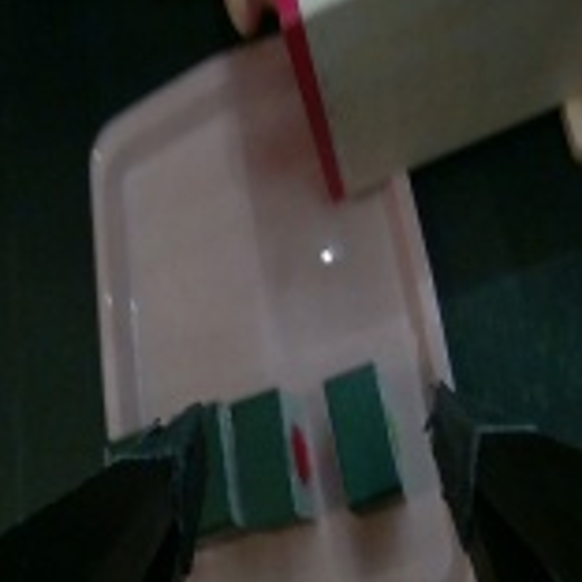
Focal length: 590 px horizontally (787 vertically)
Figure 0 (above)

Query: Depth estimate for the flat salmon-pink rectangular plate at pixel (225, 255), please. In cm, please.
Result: The camera sees the flat salmon-pink rectangular plate at pixel (225, 255) at a depth of 27.8 cm.
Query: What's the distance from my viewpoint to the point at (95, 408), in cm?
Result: The z-distance from the camera to the point at (95, 408) is 28.2 cm.
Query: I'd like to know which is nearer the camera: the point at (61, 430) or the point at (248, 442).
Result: In the depth comparison of the point at (61, 430) and the point at (248, 442), the closer one is the point at (248, 442).
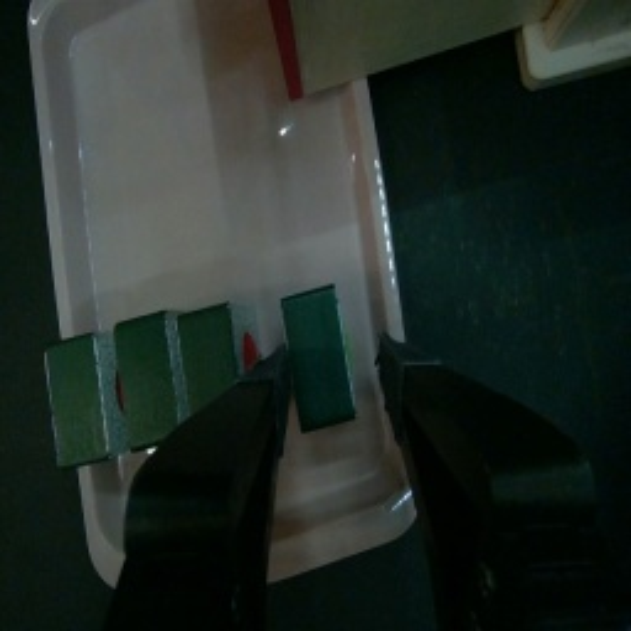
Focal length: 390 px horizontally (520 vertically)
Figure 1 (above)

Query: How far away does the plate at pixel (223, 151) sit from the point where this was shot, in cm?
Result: The camera is separated from the plate at pixel (223, 151) by 17.3 cm.
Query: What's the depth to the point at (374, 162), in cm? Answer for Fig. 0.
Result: The camera depth at the point at (374, 162) is 24.2 cm.
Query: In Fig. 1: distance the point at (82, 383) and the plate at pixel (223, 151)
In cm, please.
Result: A straight line from the point at (82, 383) to the plate at pixel (223, 151) would be 9.2 cm long.
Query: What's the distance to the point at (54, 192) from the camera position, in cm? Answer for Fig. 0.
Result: The camera depth at the point at (54, 192) is 32.7 cm.
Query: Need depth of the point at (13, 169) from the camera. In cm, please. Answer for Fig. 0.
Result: From the lens, the point at (13, 169) is about 33.9 cm away.
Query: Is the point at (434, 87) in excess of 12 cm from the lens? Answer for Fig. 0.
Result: yep
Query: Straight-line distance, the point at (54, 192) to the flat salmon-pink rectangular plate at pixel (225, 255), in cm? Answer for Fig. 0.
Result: A straight line from the point at (54, 192) to the flat salmon-pink rectangular plate at pixel (225, 255) would be 11.4 cm long.
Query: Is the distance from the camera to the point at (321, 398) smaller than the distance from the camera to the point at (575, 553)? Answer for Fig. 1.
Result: nope
